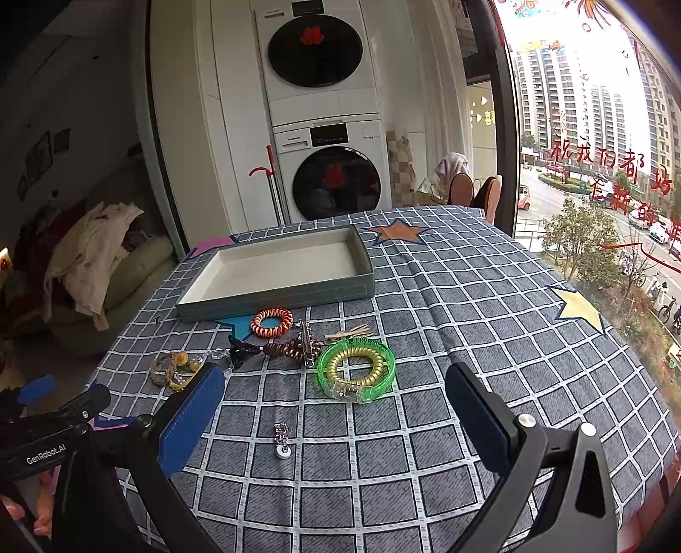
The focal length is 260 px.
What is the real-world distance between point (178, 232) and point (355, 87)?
119.5 cm

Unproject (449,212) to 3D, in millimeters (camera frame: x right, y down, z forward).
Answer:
(297, -199, 605)

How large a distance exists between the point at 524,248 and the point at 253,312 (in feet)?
1.61

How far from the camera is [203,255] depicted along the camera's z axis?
1.960 feet

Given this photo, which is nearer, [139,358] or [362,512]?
[362,512]

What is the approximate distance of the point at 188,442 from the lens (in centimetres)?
6.8

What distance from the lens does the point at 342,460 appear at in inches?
6.67

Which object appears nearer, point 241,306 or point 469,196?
point 241,306

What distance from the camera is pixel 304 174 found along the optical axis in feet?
4.35

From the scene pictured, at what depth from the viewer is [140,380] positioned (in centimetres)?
25.9

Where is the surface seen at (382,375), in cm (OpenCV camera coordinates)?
(4.7, 8.1, 23.7)

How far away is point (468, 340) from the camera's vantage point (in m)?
0.25

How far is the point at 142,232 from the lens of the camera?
43.33 inches

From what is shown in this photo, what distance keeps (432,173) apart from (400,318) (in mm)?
1214

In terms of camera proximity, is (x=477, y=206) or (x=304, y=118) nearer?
(x=477, y=206)

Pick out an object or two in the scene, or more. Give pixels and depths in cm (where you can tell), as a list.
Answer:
- black clip (242, 352): 27.2 cm
- shallow grey-green tray (276, 300): 33.9 cm
- orange coil hair tie (272, 321)
- large window (596, 148)
- braided brown bracelet (164, 370)
- brown coil tie (289, 349)

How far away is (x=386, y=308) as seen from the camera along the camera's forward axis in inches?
12.53

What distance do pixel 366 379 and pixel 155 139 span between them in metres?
1.37
